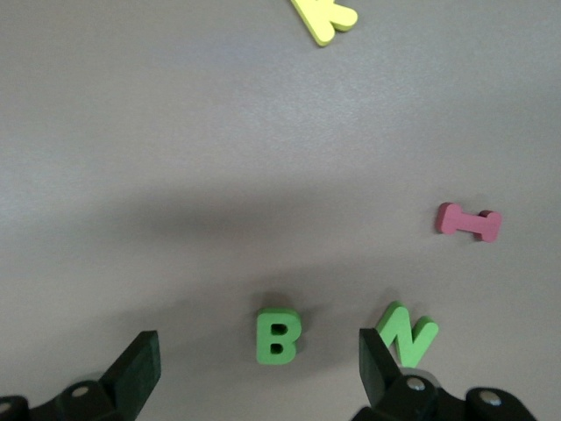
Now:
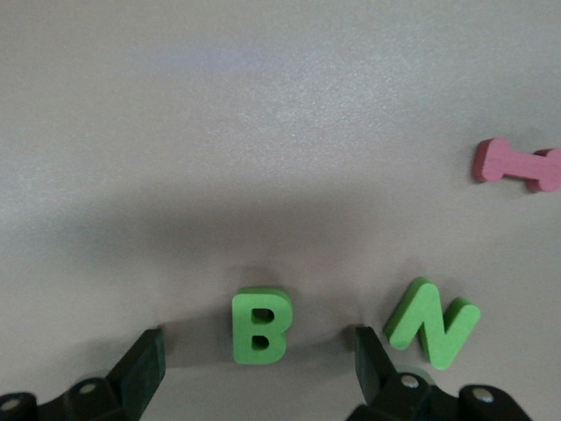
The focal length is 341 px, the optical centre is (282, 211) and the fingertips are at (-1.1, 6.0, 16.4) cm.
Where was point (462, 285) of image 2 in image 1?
[427, 307]
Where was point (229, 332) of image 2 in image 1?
[252, 340]
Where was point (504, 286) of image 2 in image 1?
[457, 309]
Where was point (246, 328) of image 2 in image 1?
[266, 338]
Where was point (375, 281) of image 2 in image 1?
[362, 304]
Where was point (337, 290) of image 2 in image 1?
[334, 309]
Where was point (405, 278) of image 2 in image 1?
[384, 302]
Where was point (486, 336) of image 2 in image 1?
[443, 345]
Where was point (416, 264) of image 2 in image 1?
[393, 291]
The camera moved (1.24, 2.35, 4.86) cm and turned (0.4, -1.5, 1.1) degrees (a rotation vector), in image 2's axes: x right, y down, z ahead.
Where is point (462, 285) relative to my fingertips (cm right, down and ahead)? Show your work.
In image 1: (427, 307)
Lens distortion: small
With the camera's turn undone = (427, 307) rotated by (-0.4, 1.5, -1.1) degrees = (440, 308)
Shift in y = 308 - 285 = 23 px
Pixels from centre = 308 - 211 = 97 px
Depth = (focal length * move down - pixels from centre * move ahead) / shift = (341 * 2.35 - 97 * 4.86) / 23 = (801.35 - 471.42) / 23 = 329.93 / 23 = 14.3 cm
Right of the camera = (x - centre x) * depth / focal length = (462 - 282) * 14.3 / 341 = 7.5 cm
Down from the camera = (y - centre y) * depth / focal length = (285 - 211) * 14.3 / 341 = 3.1 cm
Offset = (right, down, depth) - fingertips = (7.5, 3.1, 14.3) - (-1.1, 6.0, 16.4) = (8.6, -2.9, -2.1) cm
Would closing now pinch that exact spot? no
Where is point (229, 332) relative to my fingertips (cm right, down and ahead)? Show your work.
In image 1: (252, 340)
Lens distortion: small
With the camera's turn undone = (252, 340) rotated by (-0.4, 1.5, -1.1) degrees = (263, 343)
Shift in x = 263 - 229 = 34 px
Pixels from centre = 263 - 282 = -19 px
Depth = (focal length * move right - pixels from centre * move ahead) / shift = (341 * 1.24 - (-19) * 4.86) / 34 = (422.84 - (-92.34)) / 34 = 515.18 / 34 = 15.2 cm
Right of the camera = (x - centre x) * depth / focal length = (229 - 282) * 15.2 / 341 = -2.4 cm
Down from the camera = (y - centre y) * depth / focal length = (332 - 211) * 15.2 / 341 = 5.4 cm
Offset = (right, down, depth) - fingertips = (-2.4, 5.4, 15.2) - (-1.1, 6.0, 16.4) = (-1.3, -0.6, -1.2) cm
Would closing now pinch that exact spot? yes
